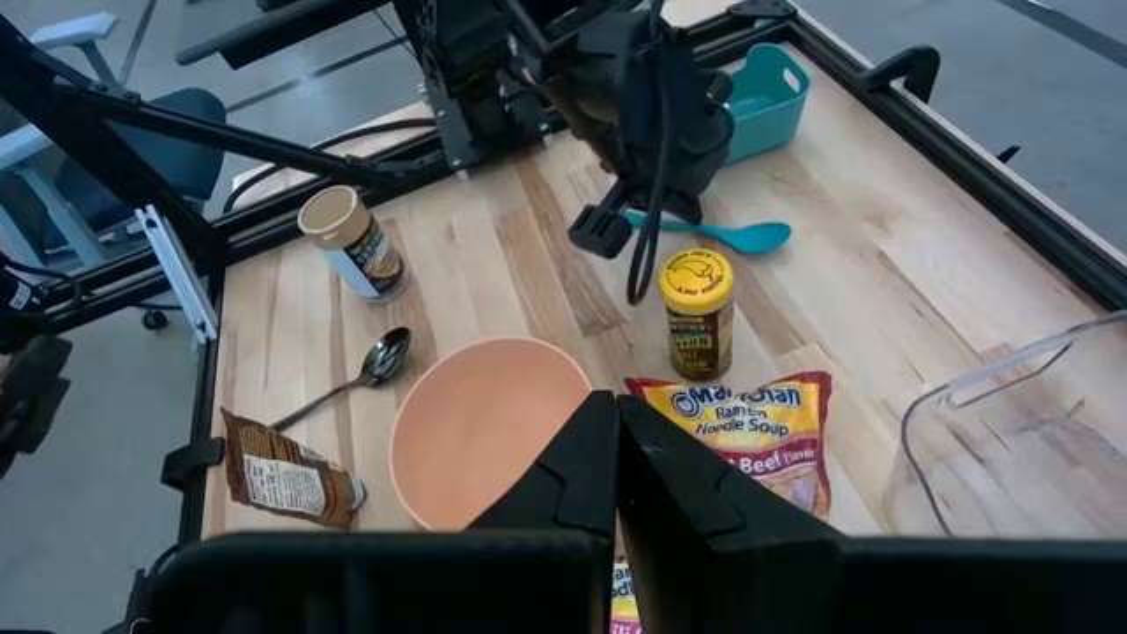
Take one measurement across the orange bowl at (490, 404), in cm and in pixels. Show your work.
Actual size: about 15.0 cm
Opposite edges: (399, 498), (551, 346)
Size in pixels = sqrt((551 - 399)^2 + (498 - 346)^2) = 215 px
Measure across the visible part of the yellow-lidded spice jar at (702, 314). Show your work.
Actual size: about 4.4 cm
Opposite edges: (668, 314), (731, 314)
Size in pixels = 731 - 668 = 63 px
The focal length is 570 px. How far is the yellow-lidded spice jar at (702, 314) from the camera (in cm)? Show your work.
Distance from the camera = focal length * actual size / size in pixels = 570 * 4.4 / 63 = 39.8 cm
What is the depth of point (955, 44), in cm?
186.9
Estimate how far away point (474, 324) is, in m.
0.542
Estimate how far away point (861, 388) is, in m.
0.423
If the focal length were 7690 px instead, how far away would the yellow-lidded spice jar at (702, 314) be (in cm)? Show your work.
Distance from the camera = focal length * actual size / size in pixels = 7690 * 4.4 / 63 = 537.1 cm
